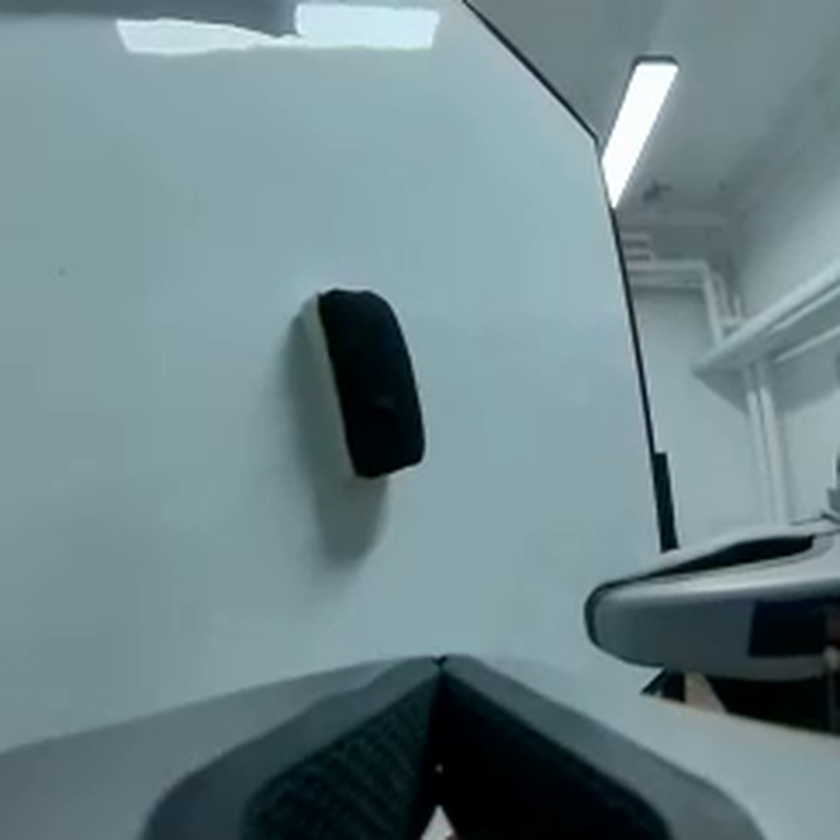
- The eraser — how wide is it in reality?
(A) 9.6cm
(B) 4.9cm
- B
- What's the end-to-end length of the eraser?
(A) 15.3cm
(B) 10.5cm
- B
- If I'm looking through this camera, how far away is the eraser?
(A) 28.7cm
(B) 41.1cm
- A
